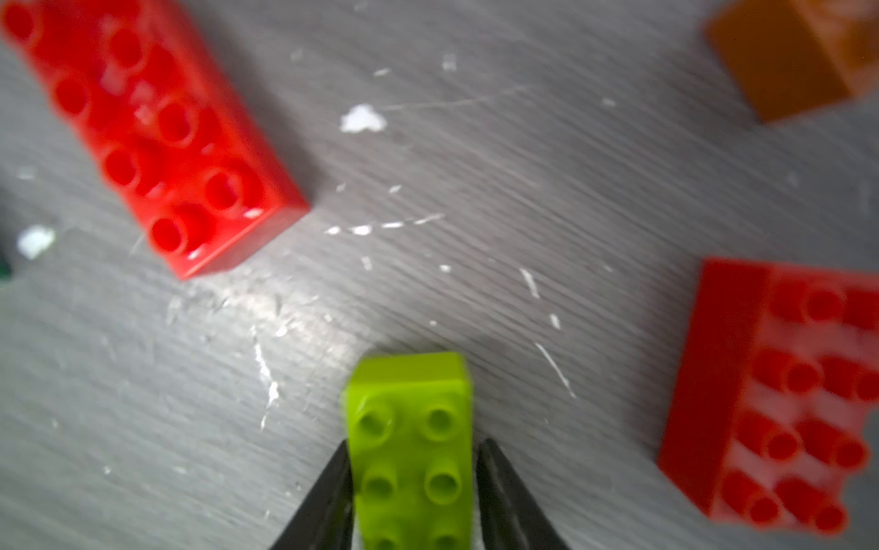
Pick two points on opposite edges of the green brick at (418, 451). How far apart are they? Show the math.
Real size ≈ 3.1 cm
Opposite edges: (349, 452), (471, 451)
Size in pixels = √((471 − 349)² + (452 − 451)²) = 122 px
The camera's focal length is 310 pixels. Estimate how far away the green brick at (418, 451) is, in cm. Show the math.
Distance = focal length × real size ÷ size in pixels = 310 × 3.1 ÷ 122 = 7.9 cm
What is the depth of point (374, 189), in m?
0.087
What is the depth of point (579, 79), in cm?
8.2
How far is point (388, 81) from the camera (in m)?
0.083
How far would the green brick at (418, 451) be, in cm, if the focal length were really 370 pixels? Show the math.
Distance = focal length × real size ÷ size in pixels = 370 × 3.1 ÷ 122 = 9.4 cm
